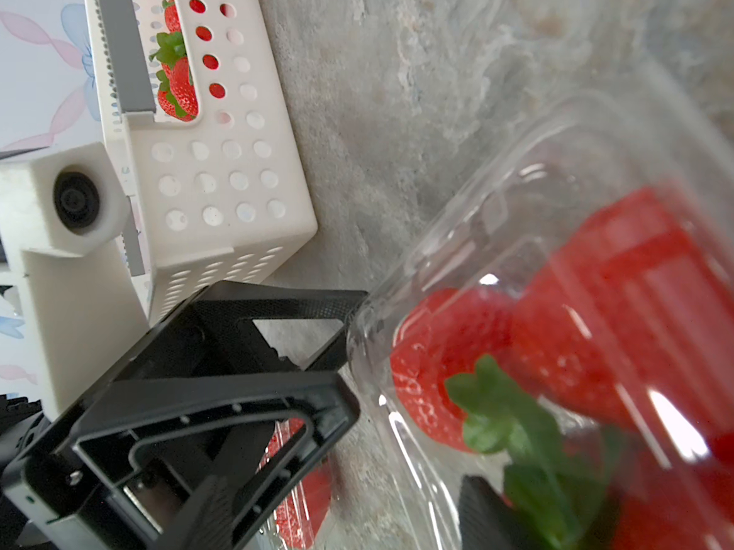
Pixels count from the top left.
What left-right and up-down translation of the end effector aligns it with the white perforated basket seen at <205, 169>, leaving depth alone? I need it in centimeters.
Left: 6.8 cm / up: 3.5 cm.
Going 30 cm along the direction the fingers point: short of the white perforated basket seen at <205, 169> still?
No.
